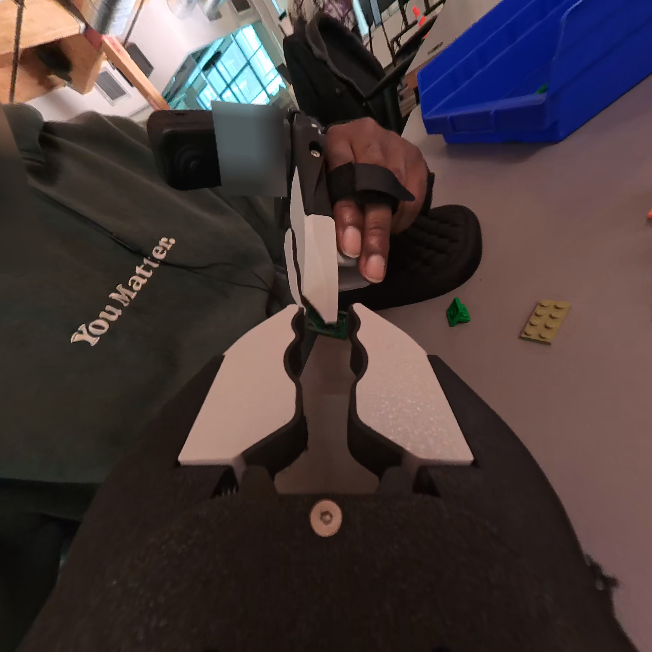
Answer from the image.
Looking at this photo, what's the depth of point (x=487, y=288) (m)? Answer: Estimated at 0.216 metres.
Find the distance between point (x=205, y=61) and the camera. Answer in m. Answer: The depth is 4.903 metres.
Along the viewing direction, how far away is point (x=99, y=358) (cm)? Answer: It's roughly 21.4 centimetres from the lens.
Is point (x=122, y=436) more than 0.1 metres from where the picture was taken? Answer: yes
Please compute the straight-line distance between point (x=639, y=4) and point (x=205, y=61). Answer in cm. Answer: roughly 691.1 centimetres
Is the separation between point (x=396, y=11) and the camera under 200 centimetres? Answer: no
